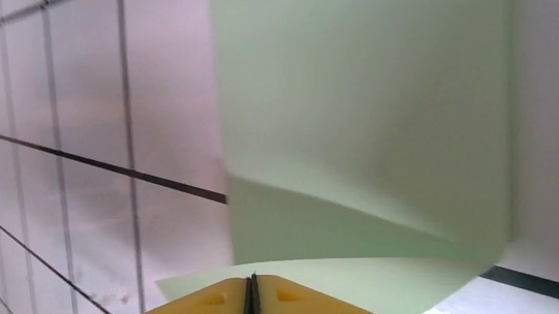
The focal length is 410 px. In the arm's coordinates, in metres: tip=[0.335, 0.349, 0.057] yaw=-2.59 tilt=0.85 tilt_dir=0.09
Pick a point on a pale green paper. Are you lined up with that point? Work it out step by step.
Pale green paper: at (362, 7)
Going straight down, the gripper lands at: (357, 245)
Offset right in the image ≈ 0.002 m
Offset up in the image ≈ 0.069 m
Image right, in the arm's axes = (cos(yaw), sin(yaw)) = (cos(-2.59), sin(-2.59)) = (-0.852, -0.524)
Image up, in the arm's axes = (-sin(yaw), cos(yaw)) = (0.524, -0.852)
Move = offset right × image right + offset up × image up = 0.002 × (-0.852, -0.524) + 0.069 × (0.524, -0.852) = (0.034, -0.060) m
Target = tip + move = (0.335, 0.349) + (0.034, -0.060) = (0.369, 0.289) m
Distance to move = √(0.034² + (-0.060)²) = 0.069 m
Lined up (within 0.02 m)? 0.069 ≥ 0.02, so no
